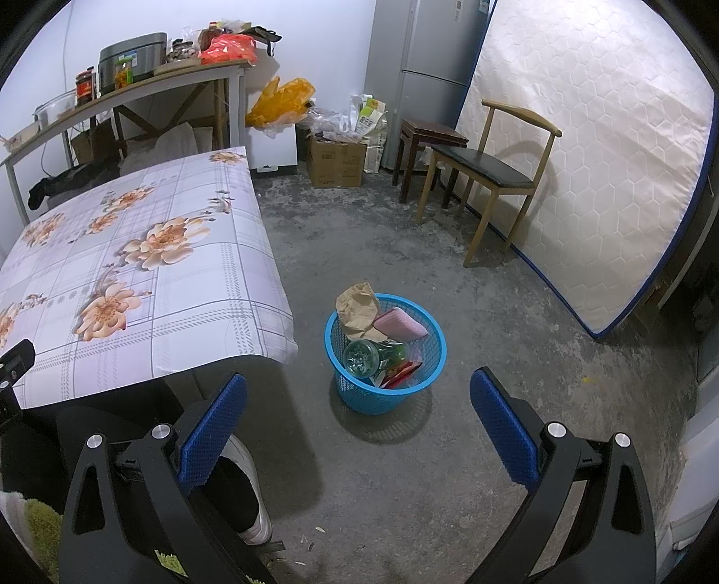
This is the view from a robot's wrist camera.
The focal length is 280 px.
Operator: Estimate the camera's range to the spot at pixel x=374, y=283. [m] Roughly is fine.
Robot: 0.98
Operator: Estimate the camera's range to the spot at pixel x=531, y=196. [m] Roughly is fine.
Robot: 1.01
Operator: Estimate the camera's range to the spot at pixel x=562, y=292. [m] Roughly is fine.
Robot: 1.04
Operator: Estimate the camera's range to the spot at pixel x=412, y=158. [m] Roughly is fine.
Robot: 1.26
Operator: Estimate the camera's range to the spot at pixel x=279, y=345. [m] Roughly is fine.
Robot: 0.23
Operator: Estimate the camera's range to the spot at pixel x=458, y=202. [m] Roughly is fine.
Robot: 1.59
